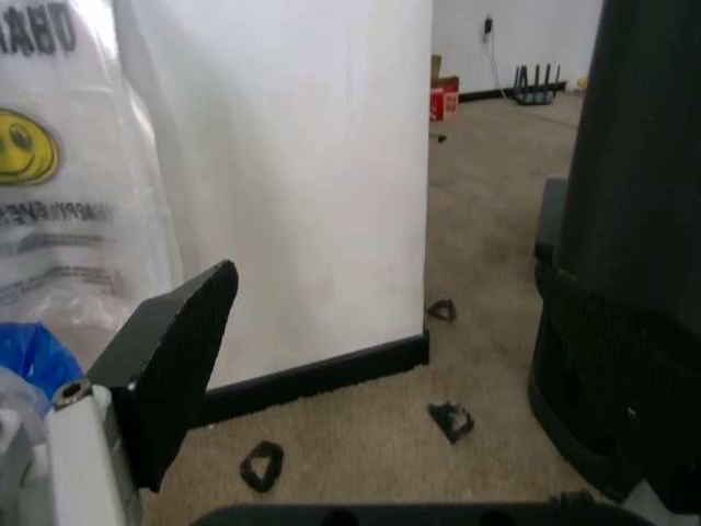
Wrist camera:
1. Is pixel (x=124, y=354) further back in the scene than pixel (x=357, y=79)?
no
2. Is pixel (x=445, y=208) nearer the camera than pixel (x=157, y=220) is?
no
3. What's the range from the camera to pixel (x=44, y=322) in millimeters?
about 431 millimetres
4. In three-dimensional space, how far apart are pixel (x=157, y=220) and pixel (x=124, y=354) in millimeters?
about 352 millimetres
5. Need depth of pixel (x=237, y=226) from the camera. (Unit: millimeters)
about 502 millimetres
